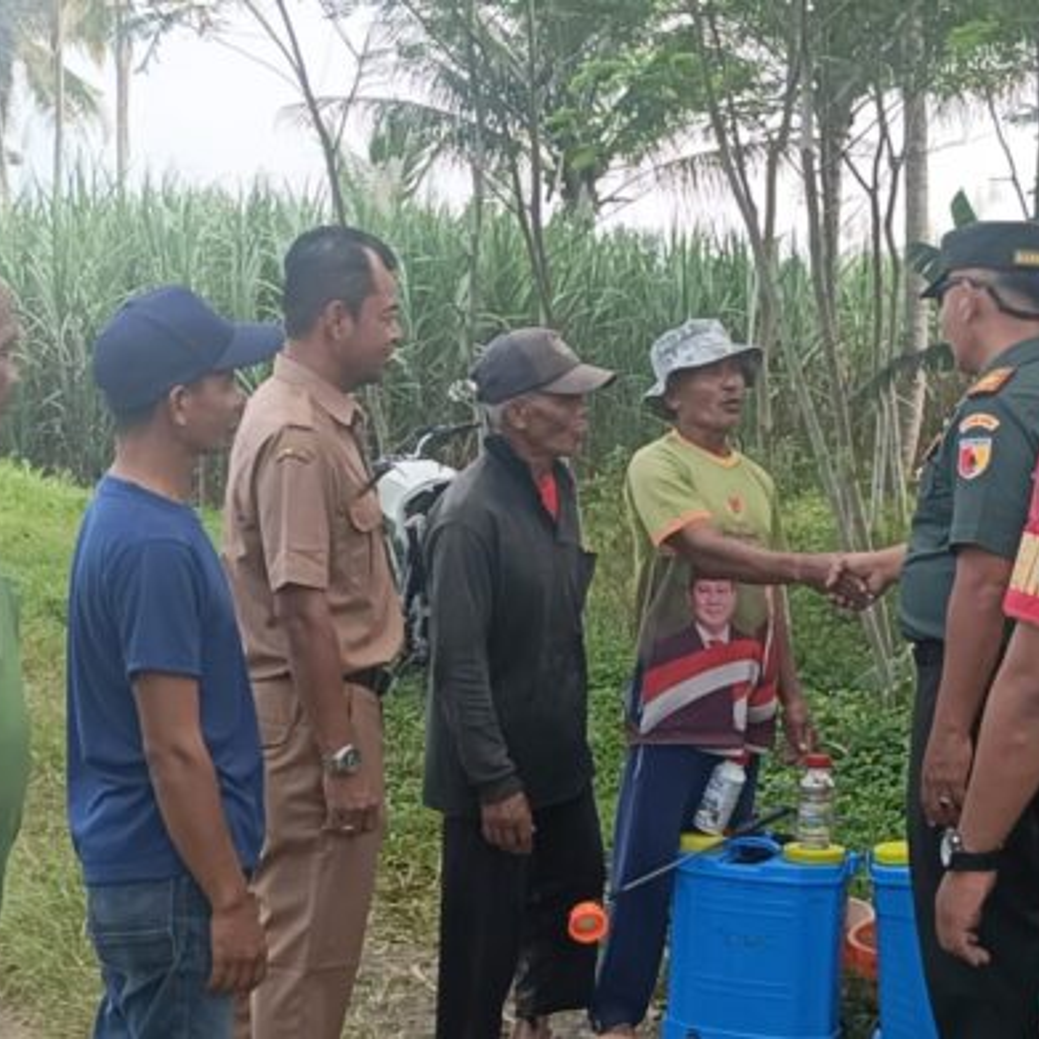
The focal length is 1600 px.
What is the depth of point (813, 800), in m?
3.746
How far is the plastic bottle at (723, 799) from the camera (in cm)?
401.2
